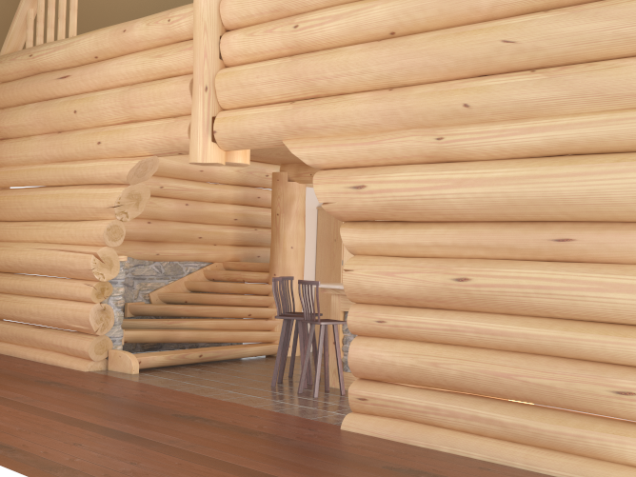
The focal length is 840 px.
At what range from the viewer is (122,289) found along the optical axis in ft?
37.3

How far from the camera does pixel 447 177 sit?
23.6 ft

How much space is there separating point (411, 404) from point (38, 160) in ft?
23.7

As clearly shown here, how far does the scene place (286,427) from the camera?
7.81 m

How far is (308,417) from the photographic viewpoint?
27.4 feet

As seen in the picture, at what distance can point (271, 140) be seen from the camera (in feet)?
29.1

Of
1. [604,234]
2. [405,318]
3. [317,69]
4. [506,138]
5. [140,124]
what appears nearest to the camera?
[604,234]

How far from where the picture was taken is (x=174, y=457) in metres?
6.57

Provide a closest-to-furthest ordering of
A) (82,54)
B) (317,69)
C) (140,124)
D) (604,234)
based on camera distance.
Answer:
(604,234) < (317,69) < (140,124) < (82,54)

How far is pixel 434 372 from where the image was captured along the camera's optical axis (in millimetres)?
7180

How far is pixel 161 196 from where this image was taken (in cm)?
1335

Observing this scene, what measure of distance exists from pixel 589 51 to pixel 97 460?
4882 mm

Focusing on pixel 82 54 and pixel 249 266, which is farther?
pixel 249 266

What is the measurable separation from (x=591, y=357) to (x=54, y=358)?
7675 millimetres

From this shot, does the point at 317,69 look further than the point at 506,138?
Yes

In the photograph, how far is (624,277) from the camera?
6118 mm

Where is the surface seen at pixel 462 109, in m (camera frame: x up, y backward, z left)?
(1.10, -7.15, -1.22)

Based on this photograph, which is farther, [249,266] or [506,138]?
[249,266]

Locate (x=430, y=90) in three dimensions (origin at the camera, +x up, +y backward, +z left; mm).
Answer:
(1295, -7417, -991)

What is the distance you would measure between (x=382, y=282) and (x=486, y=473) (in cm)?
202

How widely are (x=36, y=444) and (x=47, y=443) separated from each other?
0.08 meters

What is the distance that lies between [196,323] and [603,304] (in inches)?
301

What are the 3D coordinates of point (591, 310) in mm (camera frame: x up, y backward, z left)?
(-544, -6278, -2058)
